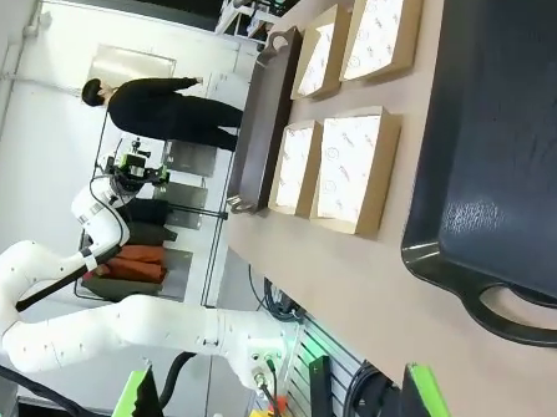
The camera sees the spot at (243, 90) at a depth of 4522 millimetres.
Going straight from the spot at (243, 90) to the spot at (401, 154) covers 4232 millimetres.
The spot at (148, 321) lies at roughly 910 millimetres from the camera.
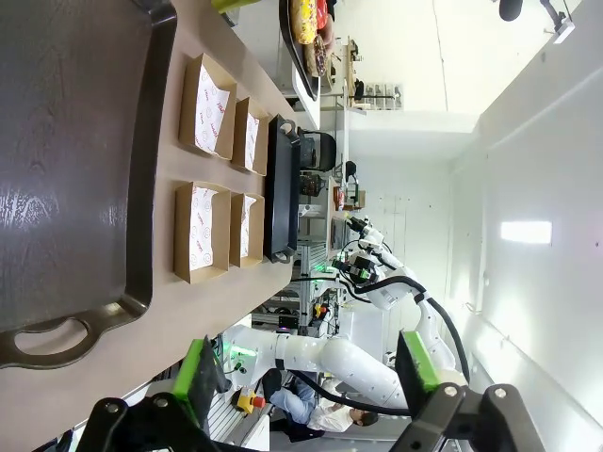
The camera sees the spot at (68, 277) at a depth of 265 millimetres.
Going straight from the brown tray @ (66, 142) to the spot at (527, 372) covers 3127 millimetres.
The brown tray @ (66, 142) lies at roughly 254 millimetres from the camera.
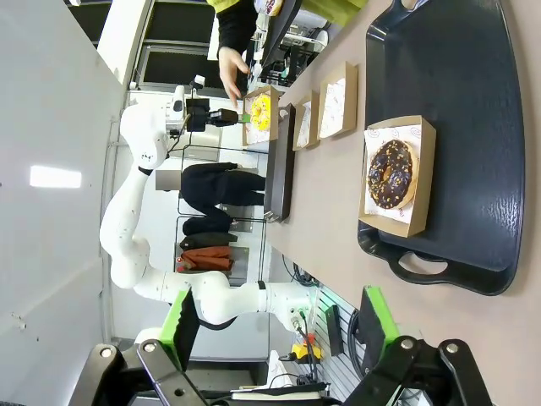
The camera sees the chocolate donut @ (392, 174) at a depth of 379 millimetres.
Going straight from the chocolate donut @ (392, 174) to the spot at (54, 324) covers 3170 millimetres.
The spot at (35, 91) lies at roughly 1834 millimetres from the camera.
